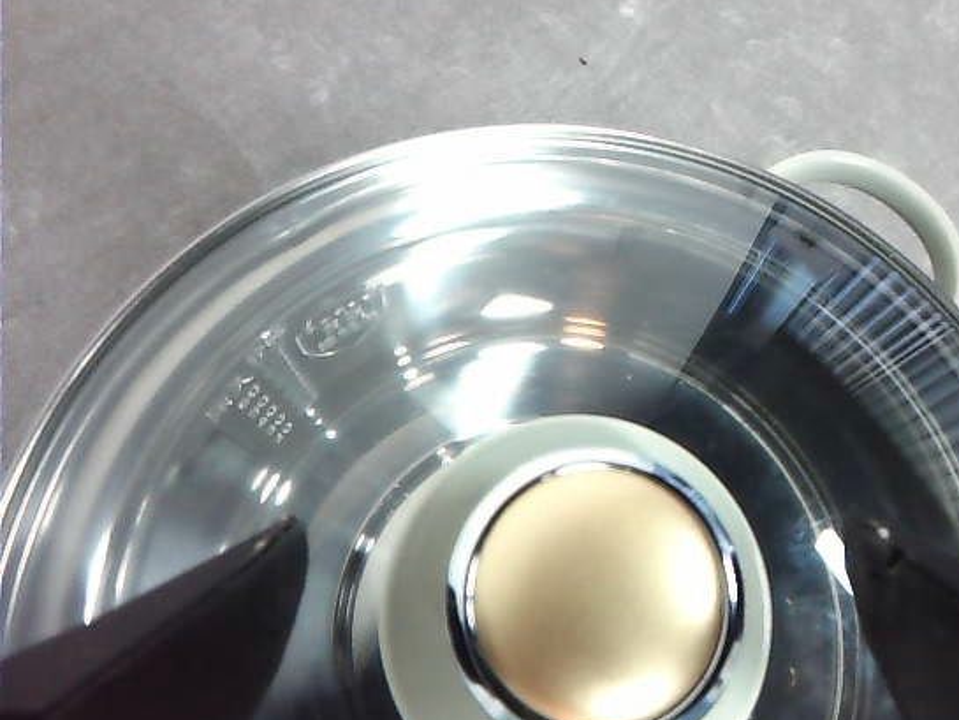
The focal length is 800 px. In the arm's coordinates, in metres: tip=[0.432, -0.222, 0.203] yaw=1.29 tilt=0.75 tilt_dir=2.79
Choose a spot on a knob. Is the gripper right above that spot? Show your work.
Knob: pixel (590, 604)
Where the gripper would land: (575, 539)
Error right in the image ≈ 0.002 m
Error up in the image ≈ -0.012 m
Image right, in the arm's axes = (cos(yaw), sin(yaw)) = (cos(1.29), sin(1.29)) = (0.277, 0.961)
Image up, in the arm's axes = (-sin(yaw), cos(yaw)) = (-0.961, 0.277)
Move = error right * image right + error up * image up = 0.002 * (0.277, 0.961) + (-0.012) * (-0.961, 0.277) = (0.012, -0.001) m
Target = tip + move = (0.432, -0.222) + (0.012, -0.001) = (0.444, -0.223) m
Length of the move = sqrt(0.012^2 + (-0.001)^2) = 0.012 m
Lined up (within 0.02 m)? 0.012 < 0.02, so yes
